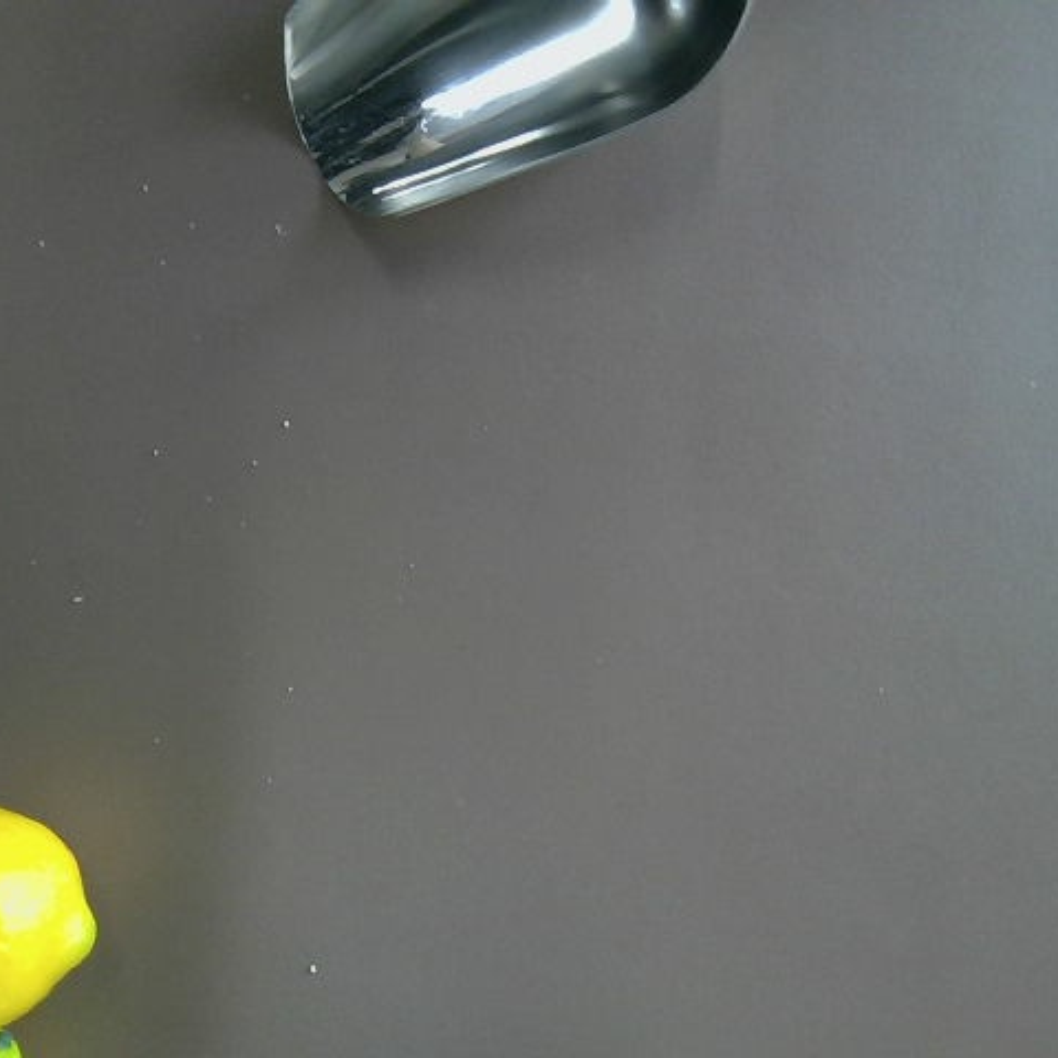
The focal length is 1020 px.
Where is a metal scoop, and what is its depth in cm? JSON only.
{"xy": [424, 100], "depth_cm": 31.0}
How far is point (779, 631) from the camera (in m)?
0.345
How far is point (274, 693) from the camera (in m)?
0.337
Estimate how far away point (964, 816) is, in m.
0.351
